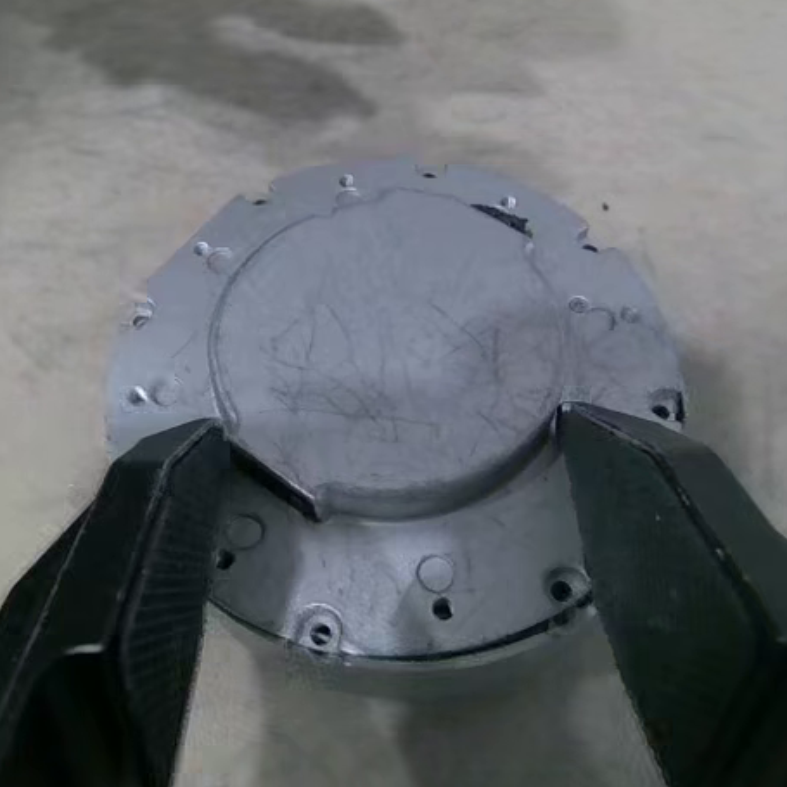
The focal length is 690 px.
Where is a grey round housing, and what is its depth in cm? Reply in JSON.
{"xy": [384, 326], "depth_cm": 11.3}
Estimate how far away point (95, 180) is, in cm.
22.3
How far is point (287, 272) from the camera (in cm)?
12.1
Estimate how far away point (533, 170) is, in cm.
20.7
